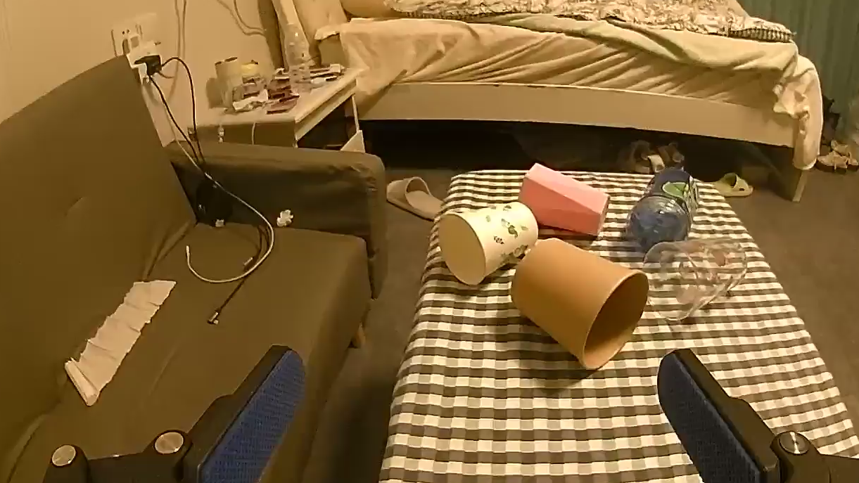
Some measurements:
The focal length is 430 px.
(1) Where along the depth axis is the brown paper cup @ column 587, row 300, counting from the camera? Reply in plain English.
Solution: About 30.6 centimetres from the camera.
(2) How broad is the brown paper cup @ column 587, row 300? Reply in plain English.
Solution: I'd put it at 7.4 centimetres.
